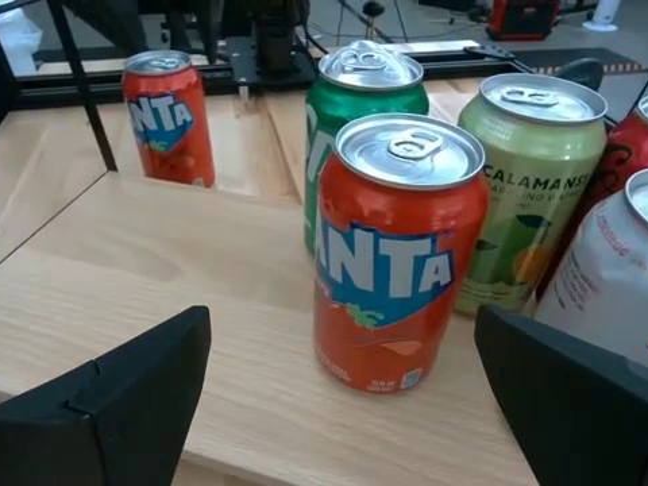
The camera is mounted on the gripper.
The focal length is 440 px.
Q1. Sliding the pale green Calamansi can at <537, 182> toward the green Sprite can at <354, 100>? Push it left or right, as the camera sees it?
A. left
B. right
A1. A.

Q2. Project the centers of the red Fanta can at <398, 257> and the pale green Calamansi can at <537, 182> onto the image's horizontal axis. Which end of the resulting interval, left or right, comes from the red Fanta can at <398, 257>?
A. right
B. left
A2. B.

